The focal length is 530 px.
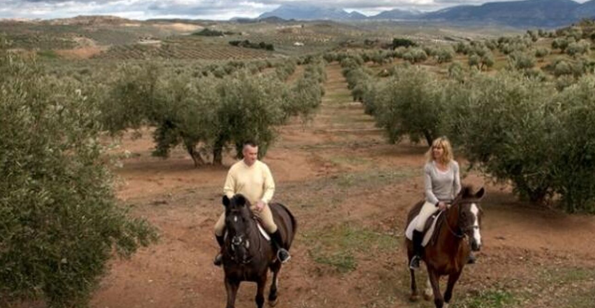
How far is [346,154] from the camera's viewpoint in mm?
32559

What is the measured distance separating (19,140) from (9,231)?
60.0 inches

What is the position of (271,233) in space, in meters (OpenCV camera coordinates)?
(-0.52, 1.63, 11.05)

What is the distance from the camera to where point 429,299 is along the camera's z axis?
11848 millimetres

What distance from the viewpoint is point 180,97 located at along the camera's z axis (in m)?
27.9

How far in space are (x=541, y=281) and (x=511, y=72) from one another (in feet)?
34.7

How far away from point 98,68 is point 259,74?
195 ft

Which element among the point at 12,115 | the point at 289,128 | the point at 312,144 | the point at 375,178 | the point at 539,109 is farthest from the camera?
the point at 289,128

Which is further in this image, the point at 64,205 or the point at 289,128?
the point at 289,128

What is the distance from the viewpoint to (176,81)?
28.4m

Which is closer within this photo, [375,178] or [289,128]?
[375,178]

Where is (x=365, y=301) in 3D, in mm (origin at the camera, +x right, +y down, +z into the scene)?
(1546, 3319, 11913)

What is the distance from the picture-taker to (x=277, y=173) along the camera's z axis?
88.6 ft

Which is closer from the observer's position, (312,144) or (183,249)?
(183,249)

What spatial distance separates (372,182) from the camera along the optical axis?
74.2ft

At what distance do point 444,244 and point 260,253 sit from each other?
12.0 ft

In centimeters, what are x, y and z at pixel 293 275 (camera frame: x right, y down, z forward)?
(-7, 307, 1349)

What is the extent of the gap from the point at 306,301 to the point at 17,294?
18.5ft

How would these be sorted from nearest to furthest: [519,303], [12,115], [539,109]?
1. [12,115]
2. [519,303]
3. [539,109]

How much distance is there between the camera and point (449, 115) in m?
24.0

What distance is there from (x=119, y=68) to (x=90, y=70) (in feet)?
159

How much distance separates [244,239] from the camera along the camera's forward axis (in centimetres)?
952

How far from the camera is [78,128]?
10.6 m
